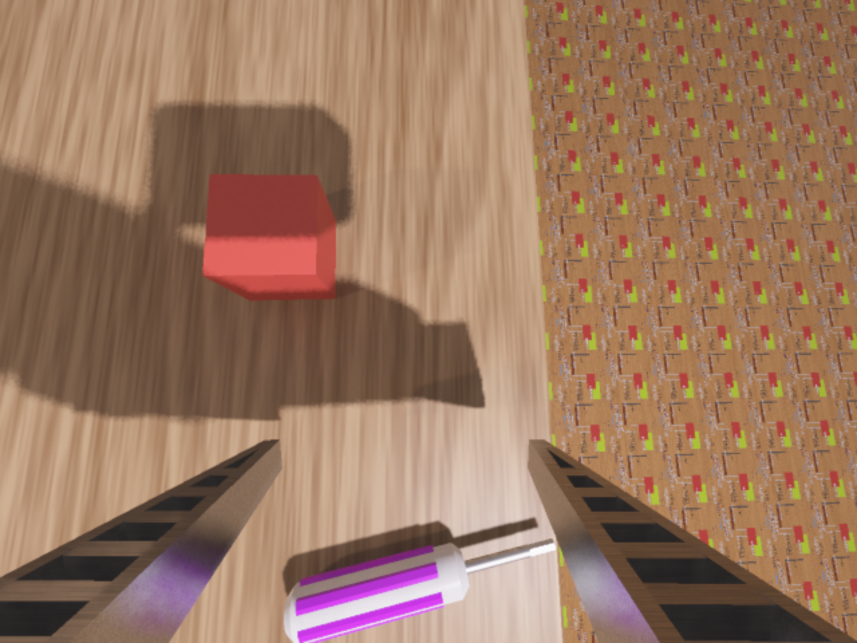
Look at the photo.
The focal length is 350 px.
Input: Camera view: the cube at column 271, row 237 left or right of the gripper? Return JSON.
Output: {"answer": "left"}
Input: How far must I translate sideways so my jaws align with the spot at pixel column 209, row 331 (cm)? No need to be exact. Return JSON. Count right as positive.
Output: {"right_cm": -8}
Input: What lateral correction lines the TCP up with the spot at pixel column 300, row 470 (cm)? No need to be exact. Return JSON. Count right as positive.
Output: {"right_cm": -4}
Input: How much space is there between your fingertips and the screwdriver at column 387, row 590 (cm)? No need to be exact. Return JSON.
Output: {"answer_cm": 5}
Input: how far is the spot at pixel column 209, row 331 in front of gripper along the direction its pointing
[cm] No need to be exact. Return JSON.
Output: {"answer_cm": 4}
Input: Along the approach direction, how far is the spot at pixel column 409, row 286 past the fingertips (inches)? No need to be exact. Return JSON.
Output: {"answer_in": 2}
